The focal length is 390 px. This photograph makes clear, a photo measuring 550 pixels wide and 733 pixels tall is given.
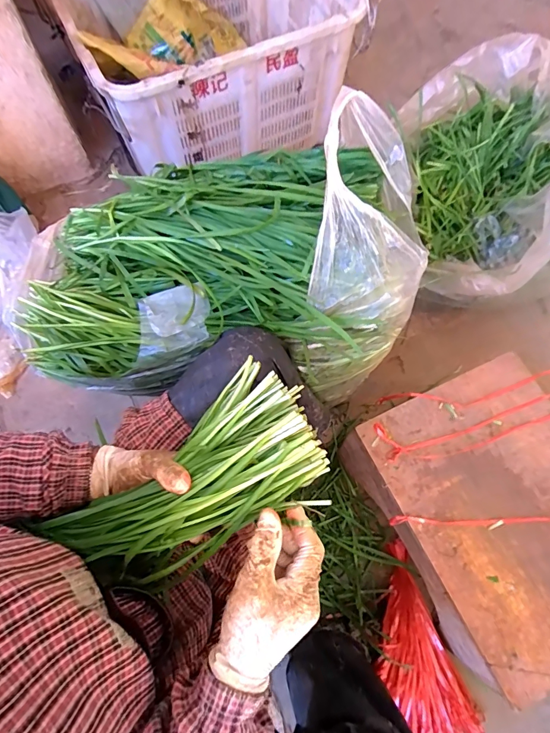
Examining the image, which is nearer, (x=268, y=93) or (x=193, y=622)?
(x=193, y=622)

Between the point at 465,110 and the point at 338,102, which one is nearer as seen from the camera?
the point at 338,102

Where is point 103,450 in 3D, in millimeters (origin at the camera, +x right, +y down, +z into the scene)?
(-197, 98, 435)

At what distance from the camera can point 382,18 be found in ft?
5.030

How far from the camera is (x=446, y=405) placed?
673 millimetres

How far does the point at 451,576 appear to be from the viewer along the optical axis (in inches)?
22.65

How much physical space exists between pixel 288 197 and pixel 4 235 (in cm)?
71.6

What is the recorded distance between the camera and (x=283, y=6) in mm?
1289

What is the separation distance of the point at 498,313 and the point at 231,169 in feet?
2.580

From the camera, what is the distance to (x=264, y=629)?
0.301m

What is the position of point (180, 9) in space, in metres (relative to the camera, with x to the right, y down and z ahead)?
(-0.264, -0.985, 1.161)

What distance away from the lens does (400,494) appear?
2.028ft

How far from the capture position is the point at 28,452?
406 millimetres

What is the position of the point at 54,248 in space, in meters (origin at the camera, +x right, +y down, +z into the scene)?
(-0.342, -0.178, 0.611)

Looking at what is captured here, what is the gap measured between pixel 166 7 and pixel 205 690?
152.7 cm

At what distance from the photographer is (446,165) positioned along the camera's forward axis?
0.945 m

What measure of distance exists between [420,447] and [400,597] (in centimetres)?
33.4

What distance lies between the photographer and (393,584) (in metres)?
0.759

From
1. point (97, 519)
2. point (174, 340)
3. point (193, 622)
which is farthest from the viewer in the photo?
point (174, 340)

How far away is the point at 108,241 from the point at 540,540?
2.568 feet

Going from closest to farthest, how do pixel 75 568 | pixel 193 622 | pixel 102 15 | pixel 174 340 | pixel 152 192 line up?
pixel 75 568 < pixel 193 622 < pixel 174 340 < pixel 152 192 < pixel 102 15

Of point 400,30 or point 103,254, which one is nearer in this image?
point 103,254

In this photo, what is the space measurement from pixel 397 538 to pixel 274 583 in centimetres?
59.3
